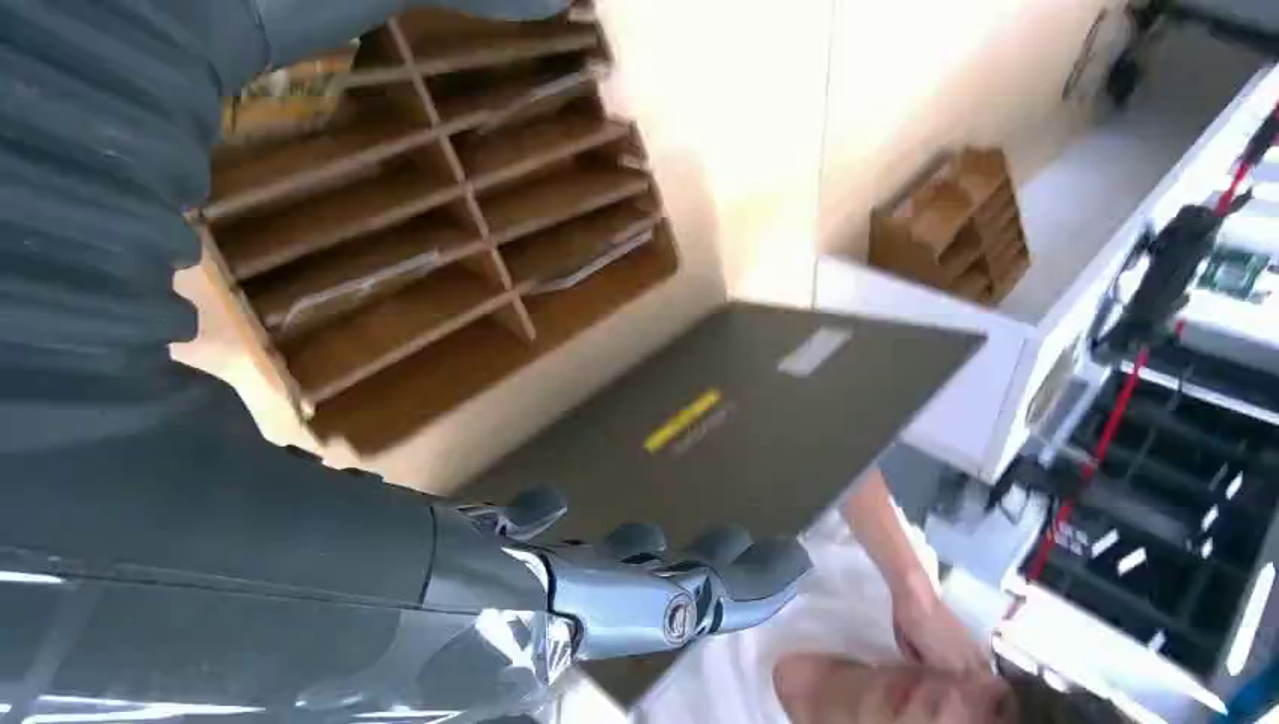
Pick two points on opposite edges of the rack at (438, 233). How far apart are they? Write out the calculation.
True size: about 15.3 cm
Opposite edges: (353, 65), (529, 363)
Apparent size = sqrt((529 - 353)^2 + (363 - 65)^2) = 346 px
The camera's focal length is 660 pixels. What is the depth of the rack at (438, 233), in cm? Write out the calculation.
Distance from the camera = focal length * true size / apparent size = 660 * 15.3 / 346 = 29.2 cm
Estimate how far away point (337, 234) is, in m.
0.281
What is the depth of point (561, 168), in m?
0.373
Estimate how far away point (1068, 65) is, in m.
1.042
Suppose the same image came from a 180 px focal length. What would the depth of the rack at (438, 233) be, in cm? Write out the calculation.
Distance from the camera = focal length * true size / apparent size = 180 * 15.3 / 346 = 8.0 cm
